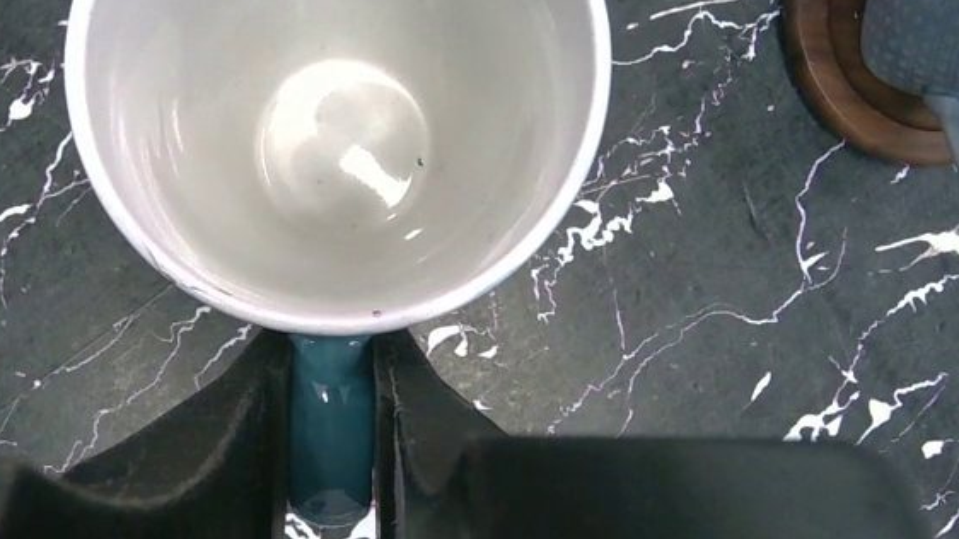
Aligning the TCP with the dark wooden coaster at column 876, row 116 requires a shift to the right.
